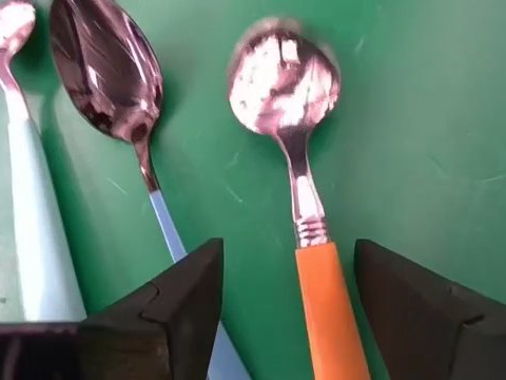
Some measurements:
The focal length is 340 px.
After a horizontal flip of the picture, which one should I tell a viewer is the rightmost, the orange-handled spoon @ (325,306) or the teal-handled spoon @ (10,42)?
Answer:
The teal-handled spoon.
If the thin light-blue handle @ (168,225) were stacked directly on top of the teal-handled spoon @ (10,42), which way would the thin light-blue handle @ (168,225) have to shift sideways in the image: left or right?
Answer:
Left.
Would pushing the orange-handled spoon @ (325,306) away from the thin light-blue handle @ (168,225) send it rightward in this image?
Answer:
Yes.
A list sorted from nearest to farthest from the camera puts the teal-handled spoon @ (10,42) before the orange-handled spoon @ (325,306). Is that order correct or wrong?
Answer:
Wrong.
